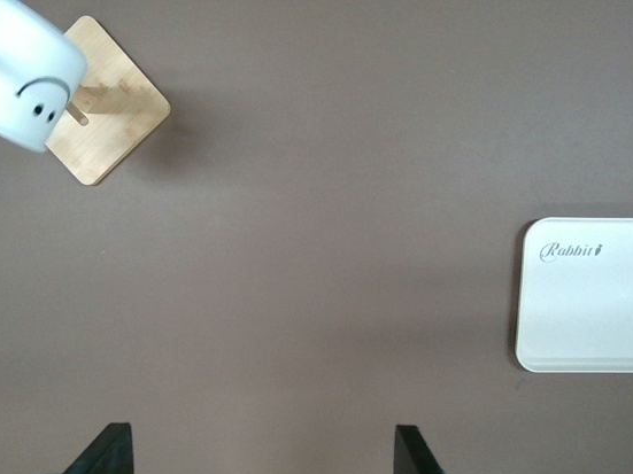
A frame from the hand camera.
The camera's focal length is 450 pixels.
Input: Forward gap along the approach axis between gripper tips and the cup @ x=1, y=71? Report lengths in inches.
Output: About 6.7 inches along the axis.
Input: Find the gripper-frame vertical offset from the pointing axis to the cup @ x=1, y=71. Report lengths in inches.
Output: Go 7.8 inches up.
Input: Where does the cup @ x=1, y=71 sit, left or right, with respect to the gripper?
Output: From what I can see, left.
